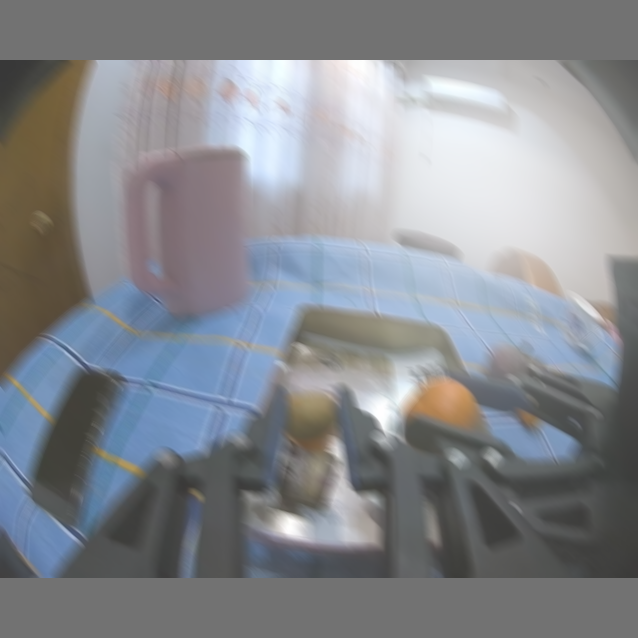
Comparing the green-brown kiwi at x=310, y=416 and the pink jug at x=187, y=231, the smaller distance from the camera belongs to the green-brown kiwi.
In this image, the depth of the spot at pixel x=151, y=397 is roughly 6.8 in.
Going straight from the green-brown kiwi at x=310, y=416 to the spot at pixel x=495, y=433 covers 7.2 in.
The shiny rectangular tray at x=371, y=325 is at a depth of 9.3 in.
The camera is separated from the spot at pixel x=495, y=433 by 6.3 in.
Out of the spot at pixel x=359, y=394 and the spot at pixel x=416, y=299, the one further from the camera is the spot at pixel x=416, y=299.
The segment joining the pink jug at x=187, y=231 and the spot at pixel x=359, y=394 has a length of 10.0 in.
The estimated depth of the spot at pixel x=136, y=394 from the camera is 6.9 in.
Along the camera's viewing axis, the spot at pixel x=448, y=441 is 3.4 in out.
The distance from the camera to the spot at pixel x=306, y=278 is 15.0 in.
